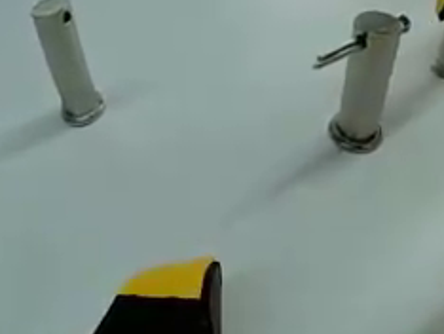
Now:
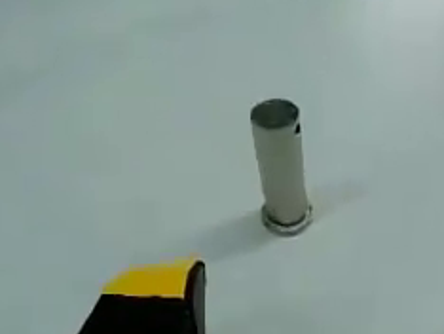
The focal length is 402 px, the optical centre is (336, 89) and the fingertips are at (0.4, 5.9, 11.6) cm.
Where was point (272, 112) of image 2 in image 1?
[48, 4]
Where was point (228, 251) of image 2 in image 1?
[27, 143]
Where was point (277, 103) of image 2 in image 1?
out of view
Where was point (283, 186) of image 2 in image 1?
[68, 77]
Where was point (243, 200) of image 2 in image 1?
[52, 100]
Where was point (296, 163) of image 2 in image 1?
[75, 54]
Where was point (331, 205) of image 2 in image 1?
[124, 100]
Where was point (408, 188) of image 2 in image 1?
[196, 84]
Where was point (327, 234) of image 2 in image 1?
[115, 125]
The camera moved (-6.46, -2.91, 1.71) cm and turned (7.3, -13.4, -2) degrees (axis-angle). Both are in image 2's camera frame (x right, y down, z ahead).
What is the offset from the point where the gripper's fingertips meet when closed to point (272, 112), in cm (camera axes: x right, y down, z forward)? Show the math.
In image 1: (48, 4)
Lens distortion: too large to triangulate
Depth by eye ≈ 15.5 cm
Right of the camera = (x − centre x) × depth ÷ focal length = (272 − 336) × 15.5 ÷ 402 = -2.5 cm
Down from the camera = (y − centre y) × depth ÷ focal length = (112 − 89) × 15.5 ÷ 402 = 0.9 cm
From the fingertips = (right, down, depth) − fingertips = (-2.5, 0.9, 15.5) − (0.4, 5.9, 11.6) = (-2.9, -5.0, 3.9) cm
Is that point where the fingertips would close? no
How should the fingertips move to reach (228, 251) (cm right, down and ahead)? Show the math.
In image 1: (27, 143)
Lens distortion: too large to triangulate
Depth by eye ≈ 17.2 cm
Right of the camera ≈ -5.1 cm
Down from the camera ≈ 7.6 cm
From the fingertips = (right, down, depth) − fingertips = (-5.1, 7.6, 17.2) − (0.4, 5.9, 11.6) = (-5.5, 1.7, 5.6) cm
Is that point where the fingertips would close? no
